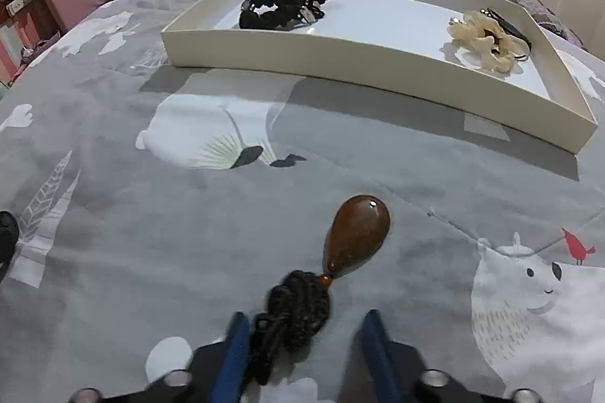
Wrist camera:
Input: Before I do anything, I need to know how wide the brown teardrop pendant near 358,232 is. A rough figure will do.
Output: 1 inch wide.
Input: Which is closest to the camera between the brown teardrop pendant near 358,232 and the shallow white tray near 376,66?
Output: The brown teardrop pendant.
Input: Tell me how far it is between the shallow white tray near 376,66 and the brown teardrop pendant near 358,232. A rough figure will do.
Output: Looks like 5 inches.
